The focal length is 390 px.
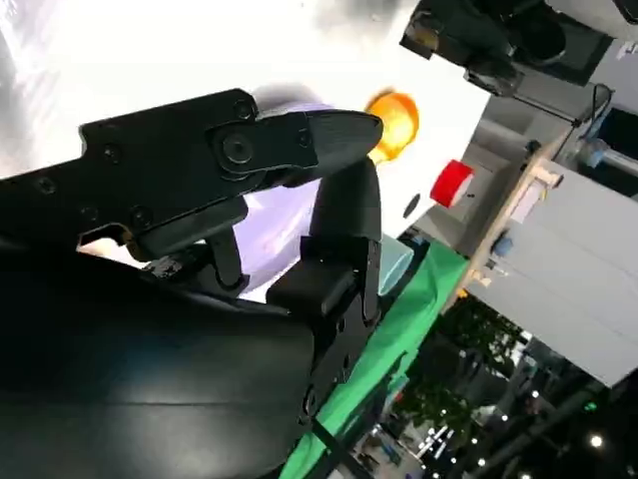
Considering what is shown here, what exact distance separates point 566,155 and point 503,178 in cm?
48.4

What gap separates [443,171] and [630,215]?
1839 mm

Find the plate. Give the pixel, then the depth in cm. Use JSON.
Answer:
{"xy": [278, 220], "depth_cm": 39.4}

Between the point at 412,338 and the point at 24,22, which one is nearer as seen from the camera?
the point at 24,22

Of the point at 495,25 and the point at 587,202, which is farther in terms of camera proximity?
the point at 587,202

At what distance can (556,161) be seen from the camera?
222.9 centimetres

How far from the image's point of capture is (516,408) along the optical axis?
4.125 m

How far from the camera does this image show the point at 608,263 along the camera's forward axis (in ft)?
7.188

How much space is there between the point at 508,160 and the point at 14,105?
2350 millimetres

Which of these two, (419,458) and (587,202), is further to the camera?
(419,458)

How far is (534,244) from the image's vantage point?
2.348 metres

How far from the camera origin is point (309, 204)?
419 millimetres

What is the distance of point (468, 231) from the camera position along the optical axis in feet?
7.628

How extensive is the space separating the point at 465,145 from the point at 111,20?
2.505 feet

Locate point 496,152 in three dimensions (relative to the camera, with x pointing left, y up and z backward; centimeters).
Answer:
(-101.8, 49.9, -224.8)

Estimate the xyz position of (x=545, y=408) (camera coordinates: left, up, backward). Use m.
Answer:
(-2.335, -1.745, -3.991)

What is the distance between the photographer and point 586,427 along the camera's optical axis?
12.346 feet

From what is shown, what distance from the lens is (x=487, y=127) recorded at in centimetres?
220.1
